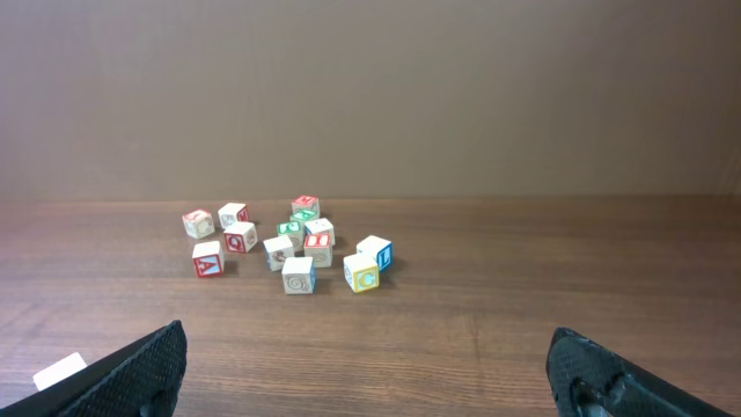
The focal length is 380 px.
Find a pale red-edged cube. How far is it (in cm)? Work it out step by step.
Location: (240, 233)
Edges: (240, 221), (240, 253)
Size in pixels = 253 - 221 = 32 px
Real size ≈ 4.1 cm
Depth = focal length × real size / size in pixels = 380 × 4.1 / 32 = 48.7 cm
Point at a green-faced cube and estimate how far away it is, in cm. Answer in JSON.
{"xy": [290, 229], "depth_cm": 48.4}
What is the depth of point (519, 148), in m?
0.587
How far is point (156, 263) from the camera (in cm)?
48.2
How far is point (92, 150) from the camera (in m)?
0.644
